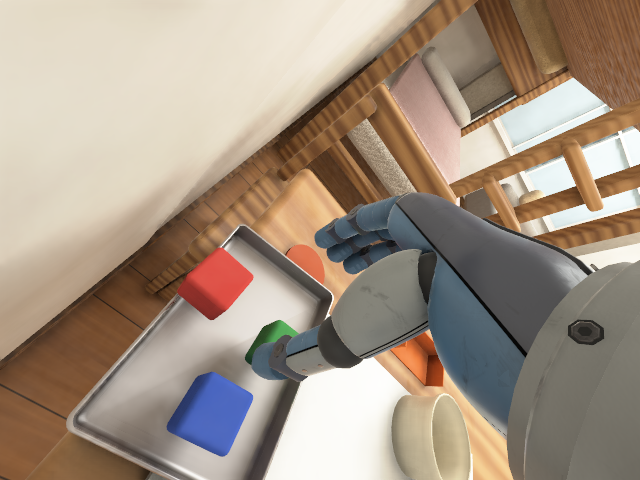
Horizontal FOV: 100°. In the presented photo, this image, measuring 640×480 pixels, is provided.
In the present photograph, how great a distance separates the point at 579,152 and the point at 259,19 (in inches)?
53.77

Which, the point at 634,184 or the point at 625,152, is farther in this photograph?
the point at 625,152

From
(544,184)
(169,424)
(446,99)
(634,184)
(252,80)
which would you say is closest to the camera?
(169,424)

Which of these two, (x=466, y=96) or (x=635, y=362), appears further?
(x=466, y=96)

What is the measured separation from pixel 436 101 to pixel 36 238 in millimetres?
2853

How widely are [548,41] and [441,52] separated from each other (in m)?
0.98

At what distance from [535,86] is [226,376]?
3.64 meters

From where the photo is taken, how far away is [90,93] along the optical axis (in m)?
0.12

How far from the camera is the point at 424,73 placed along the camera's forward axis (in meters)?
2.47

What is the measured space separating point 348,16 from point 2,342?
79.1 cm

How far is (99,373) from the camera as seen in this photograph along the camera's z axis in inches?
30.34

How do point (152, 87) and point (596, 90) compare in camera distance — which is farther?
point (596, 90)

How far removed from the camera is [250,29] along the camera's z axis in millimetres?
186

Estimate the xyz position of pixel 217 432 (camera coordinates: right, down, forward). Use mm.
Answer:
(-64, 121, 169)

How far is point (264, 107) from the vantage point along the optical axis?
56.2cm

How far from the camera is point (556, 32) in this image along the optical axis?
2.27m

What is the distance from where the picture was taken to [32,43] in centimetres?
8.4

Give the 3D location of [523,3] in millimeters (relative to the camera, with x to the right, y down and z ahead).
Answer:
(1692, -1966, 2236)

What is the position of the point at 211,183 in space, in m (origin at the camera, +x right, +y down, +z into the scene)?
(-0.422, -0.220, 1.046)

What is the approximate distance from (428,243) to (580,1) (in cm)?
239.6

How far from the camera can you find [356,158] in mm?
2250

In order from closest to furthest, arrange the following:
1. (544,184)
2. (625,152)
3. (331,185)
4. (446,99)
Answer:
(331,185)
(446,99)
(625,152)
(544,184)

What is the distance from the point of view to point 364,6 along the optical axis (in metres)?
0.48
